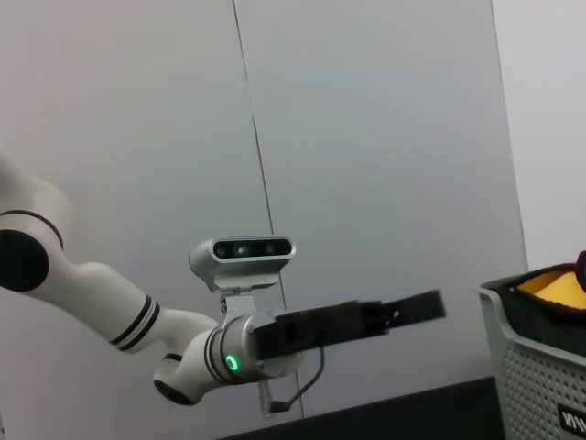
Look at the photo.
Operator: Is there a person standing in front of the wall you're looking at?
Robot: No, nobody is there.
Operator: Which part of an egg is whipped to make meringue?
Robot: The egg white
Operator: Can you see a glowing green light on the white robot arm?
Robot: Yes, there is a glowing green light on the arm.
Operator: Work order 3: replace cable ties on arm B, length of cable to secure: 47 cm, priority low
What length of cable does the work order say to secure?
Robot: 47 cm
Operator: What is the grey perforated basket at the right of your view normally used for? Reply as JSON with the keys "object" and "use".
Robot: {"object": "grey perforated basket", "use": "holding and storing items"}
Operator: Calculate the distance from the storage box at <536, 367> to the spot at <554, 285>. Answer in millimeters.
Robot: 110
